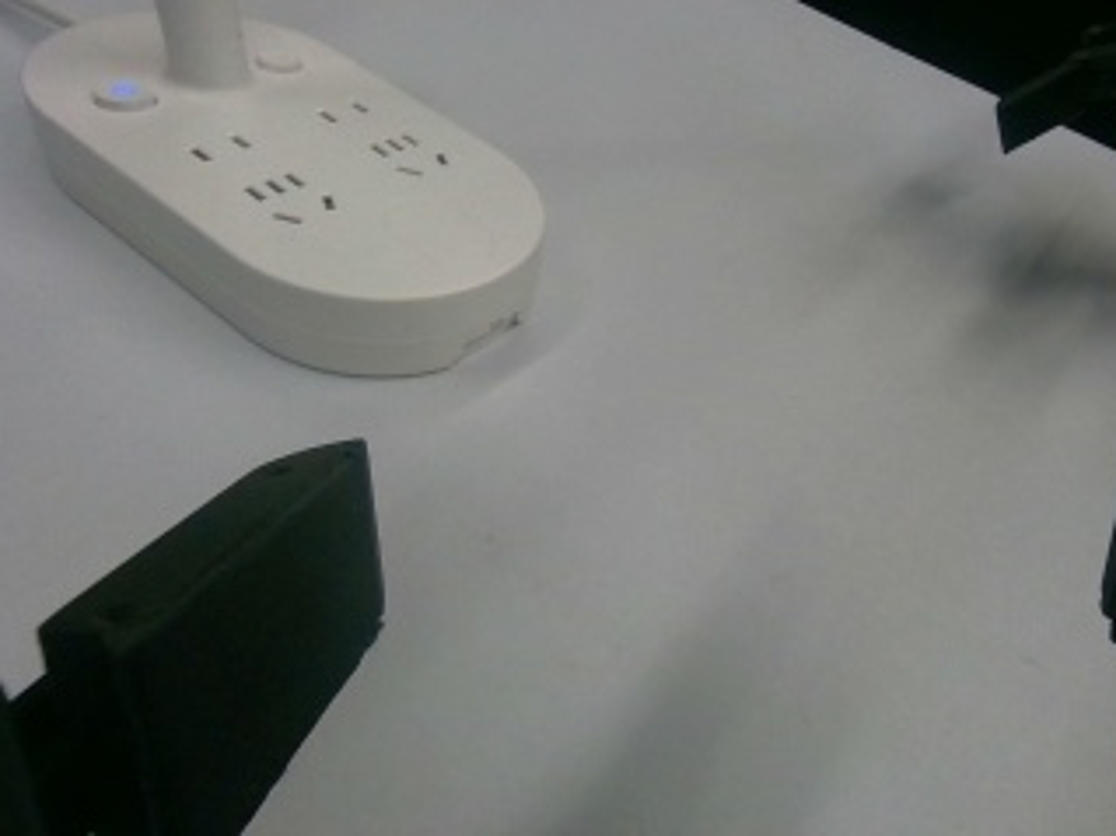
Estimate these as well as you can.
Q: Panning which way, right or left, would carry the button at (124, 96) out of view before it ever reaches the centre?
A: Right.
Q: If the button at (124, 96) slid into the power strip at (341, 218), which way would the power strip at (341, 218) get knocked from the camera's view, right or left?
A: Right.
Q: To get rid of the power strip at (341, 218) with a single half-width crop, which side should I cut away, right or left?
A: Left.
